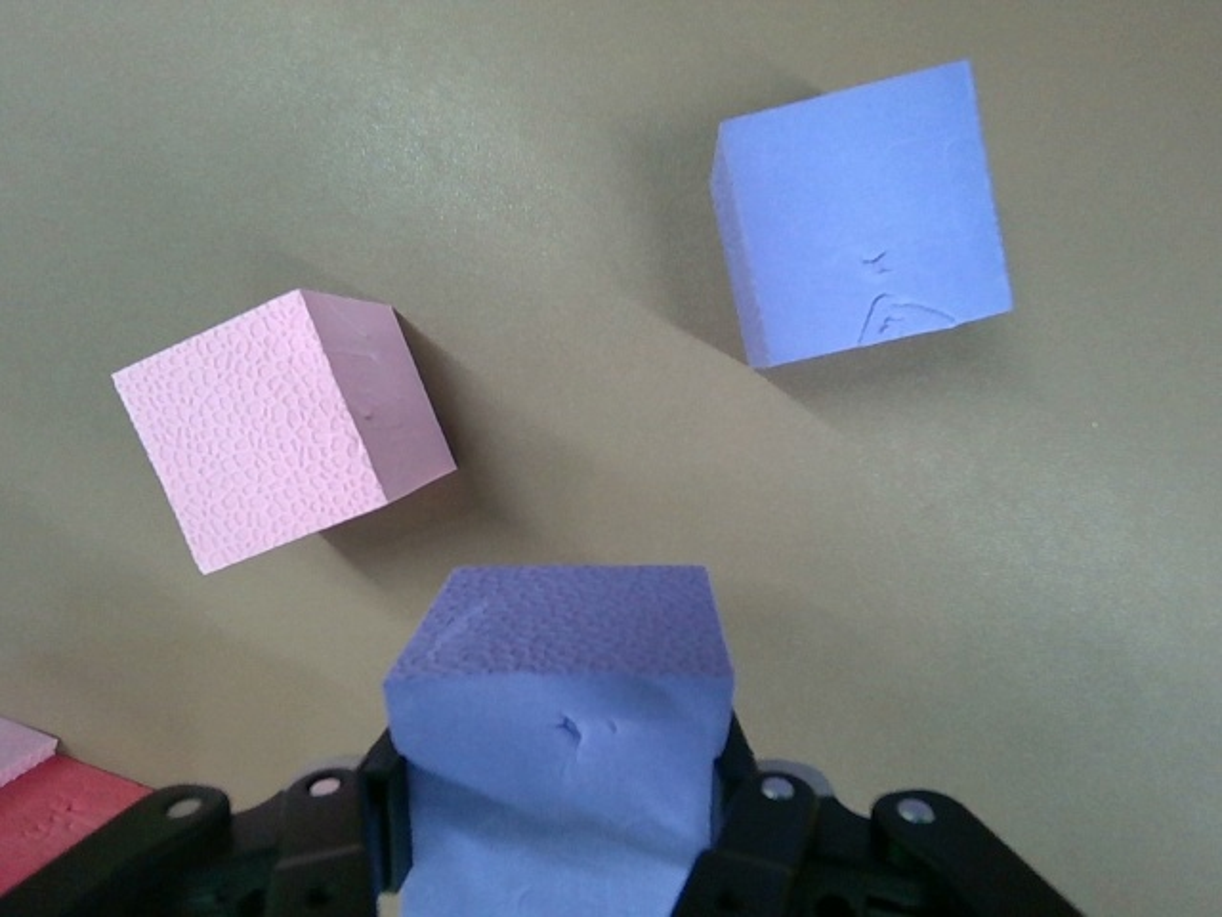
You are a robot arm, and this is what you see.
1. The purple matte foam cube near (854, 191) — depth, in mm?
That's 177 millimeters.
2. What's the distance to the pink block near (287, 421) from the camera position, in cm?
The depth is 19.6 centimeters.
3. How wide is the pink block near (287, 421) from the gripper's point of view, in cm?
Around 8.2 centimeters across.
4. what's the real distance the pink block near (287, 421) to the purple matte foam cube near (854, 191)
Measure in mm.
Around 156 millimeters, point to point.
